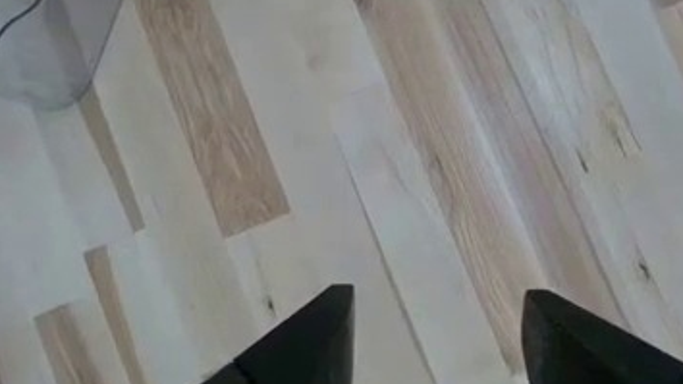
the point at (157, 311) range from camera: 16 in.
the point at (523, 47) depth value: 16 in.
the point at (628, 172) depth value: 15 in.
estimated depth of the point at (489, 329): 15 in.
the point at (637, 118) depth from viewpoint: 15 in.
